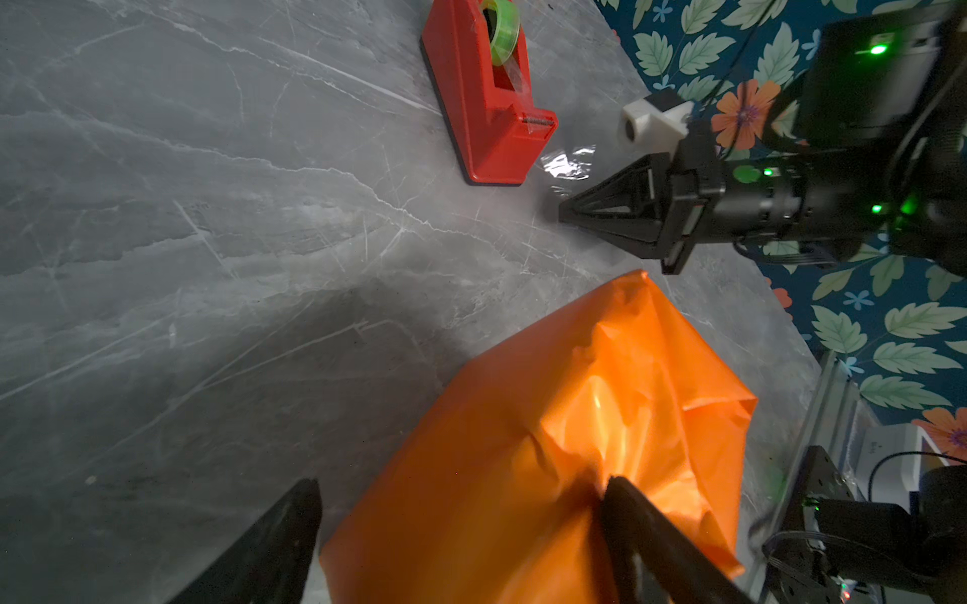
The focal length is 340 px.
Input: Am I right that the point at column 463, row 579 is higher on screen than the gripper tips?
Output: No.
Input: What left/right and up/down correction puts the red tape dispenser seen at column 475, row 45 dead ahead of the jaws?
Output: Move 0.5 centimetres right and 13.4 centimetres up.
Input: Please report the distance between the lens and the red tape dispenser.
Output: 24.5 centimetres.
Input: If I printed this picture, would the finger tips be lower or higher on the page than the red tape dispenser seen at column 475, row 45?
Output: In the picture, the finger tips appear lower than the red tape dispenser seen at column 475, row 45.
